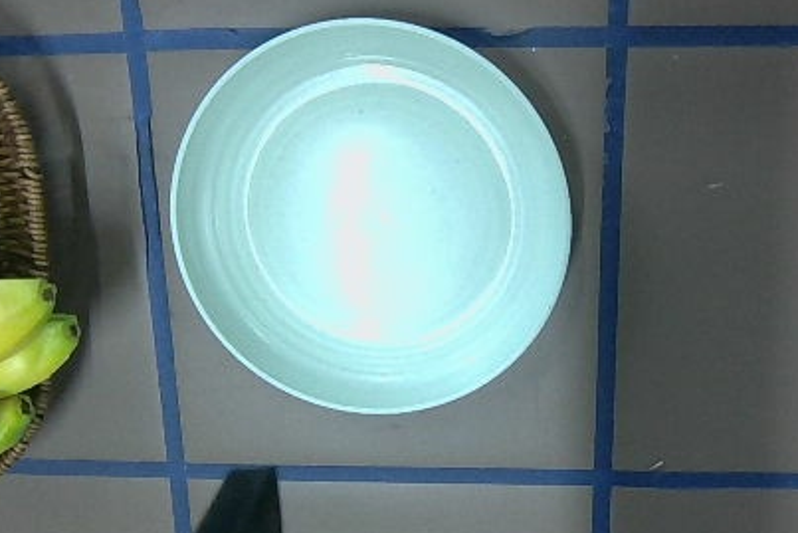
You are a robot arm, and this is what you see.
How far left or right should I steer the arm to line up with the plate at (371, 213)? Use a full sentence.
In the left-right direction, the plate at (371, 213) is displaced from the claw by 8.0 cm to the left.
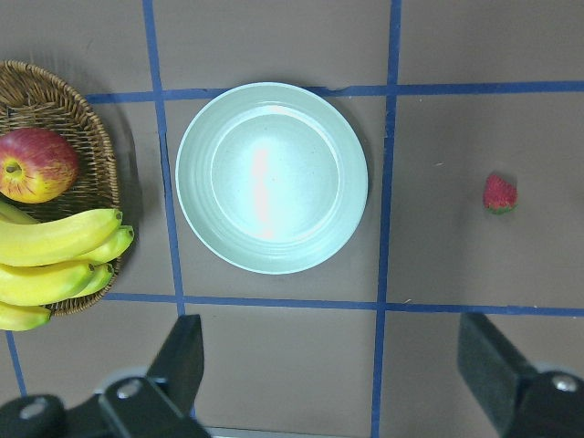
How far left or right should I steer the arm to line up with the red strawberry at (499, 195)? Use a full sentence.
In the left-right direction, the red strawberry at (499, 195) is displaced from the claw by 17.5 cm to the right.
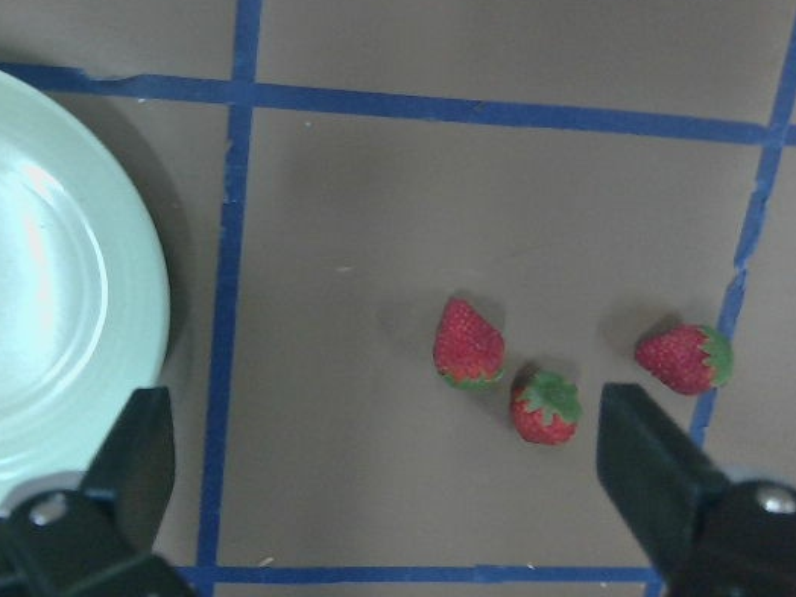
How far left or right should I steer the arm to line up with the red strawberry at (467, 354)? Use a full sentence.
In the left-right direction, the red strawberry at (467, 354) is displaced from the claw by 4.2 cm to the right.
